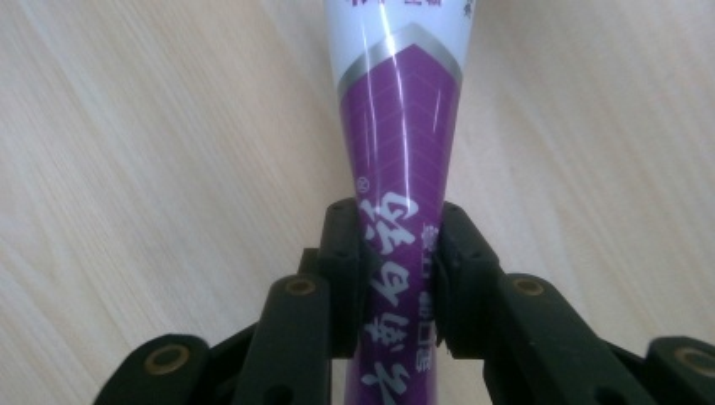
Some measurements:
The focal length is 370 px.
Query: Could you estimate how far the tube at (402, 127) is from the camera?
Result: 7.6 cm.
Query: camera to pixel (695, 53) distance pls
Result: 15.3 cm.
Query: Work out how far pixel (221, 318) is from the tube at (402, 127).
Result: 12.1 cm.
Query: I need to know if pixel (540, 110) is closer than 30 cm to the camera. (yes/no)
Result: Yes.
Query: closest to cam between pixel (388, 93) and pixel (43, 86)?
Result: Pixel (388, 93).
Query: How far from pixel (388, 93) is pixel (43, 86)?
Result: 15.1 cm.
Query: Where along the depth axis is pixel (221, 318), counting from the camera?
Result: 15.4 cm.
